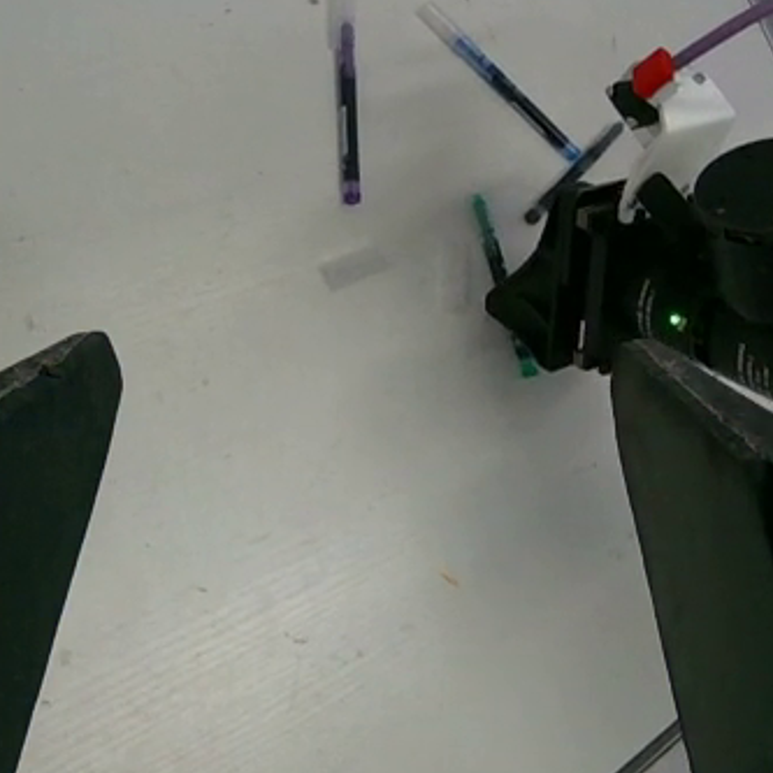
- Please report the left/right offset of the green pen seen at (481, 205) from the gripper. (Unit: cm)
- 5.8cm right
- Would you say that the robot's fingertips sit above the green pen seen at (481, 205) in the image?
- no
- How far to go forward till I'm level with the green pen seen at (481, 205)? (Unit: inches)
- 11.8in
